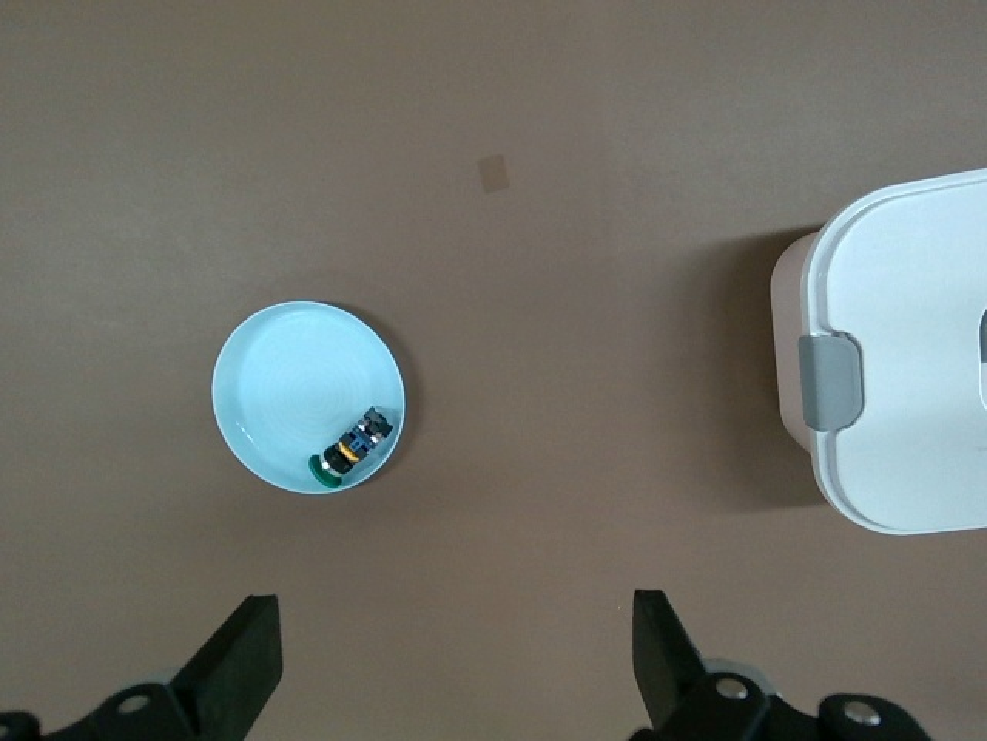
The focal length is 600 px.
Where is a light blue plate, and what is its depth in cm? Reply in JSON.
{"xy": [299, 371], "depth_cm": 57.1}
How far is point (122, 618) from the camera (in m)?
0.63
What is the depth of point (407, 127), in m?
0.53
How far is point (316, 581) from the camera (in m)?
0.61
